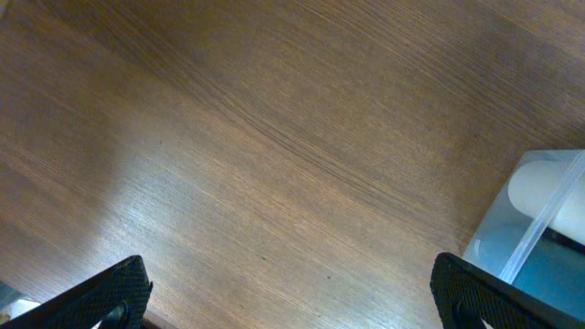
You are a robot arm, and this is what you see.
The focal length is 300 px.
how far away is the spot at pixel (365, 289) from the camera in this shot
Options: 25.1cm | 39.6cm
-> 39.6cm
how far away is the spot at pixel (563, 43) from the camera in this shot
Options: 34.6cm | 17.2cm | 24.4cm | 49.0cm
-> 34.6cm
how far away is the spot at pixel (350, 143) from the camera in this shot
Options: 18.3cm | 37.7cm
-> 37.7cm
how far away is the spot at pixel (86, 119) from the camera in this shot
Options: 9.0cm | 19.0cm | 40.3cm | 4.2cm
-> 40.3cm
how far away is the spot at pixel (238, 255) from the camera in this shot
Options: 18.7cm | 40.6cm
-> 40.6cm
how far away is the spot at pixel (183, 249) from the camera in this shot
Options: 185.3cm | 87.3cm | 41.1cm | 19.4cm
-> 41.1cm
